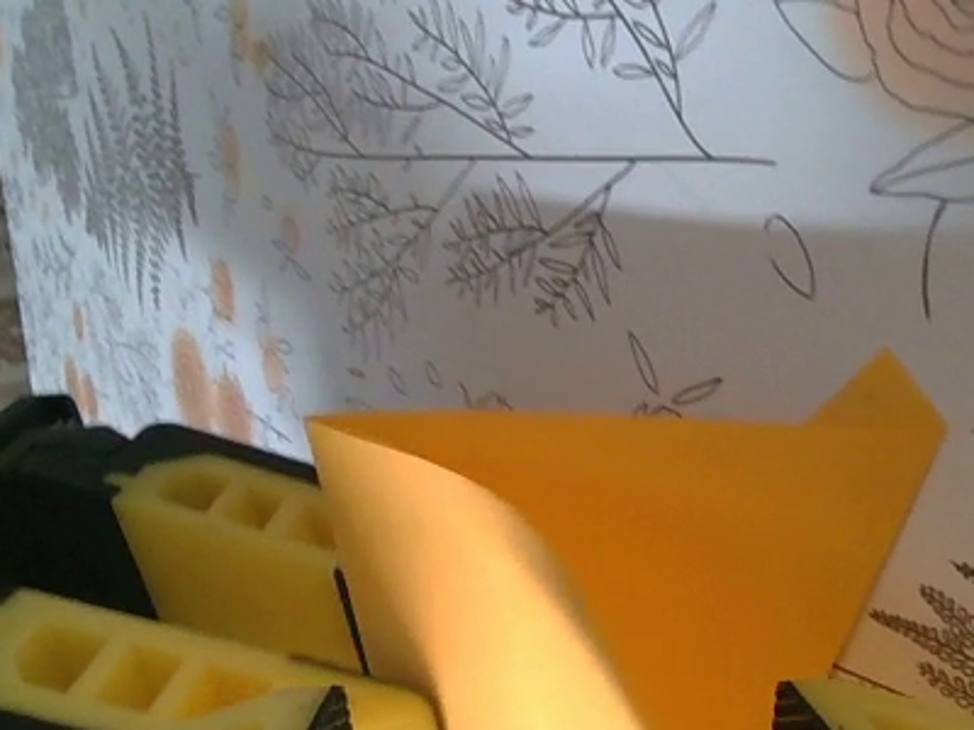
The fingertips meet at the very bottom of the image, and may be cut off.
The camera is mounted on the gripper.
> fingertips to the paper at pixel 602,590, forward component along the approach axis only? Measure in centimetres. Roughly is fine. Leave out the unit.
2
